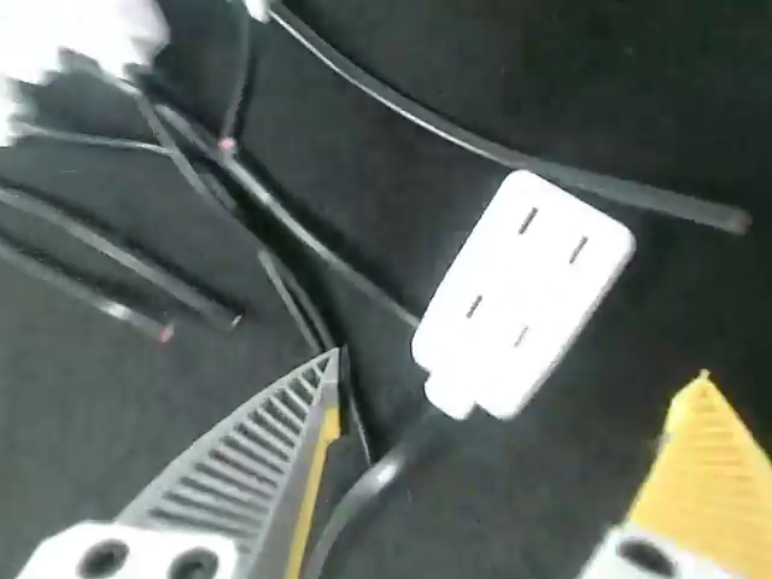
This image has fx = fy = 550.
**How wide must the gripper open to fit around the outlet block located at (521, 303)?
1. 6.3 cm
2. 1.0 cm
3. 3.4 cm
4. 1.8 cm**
3

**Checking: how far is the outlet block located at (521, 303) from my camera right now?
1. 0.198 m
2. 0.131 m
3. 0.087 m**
2

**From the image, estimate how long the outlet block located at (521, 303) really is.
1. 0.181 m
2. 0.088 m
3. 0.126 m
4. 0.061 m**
4

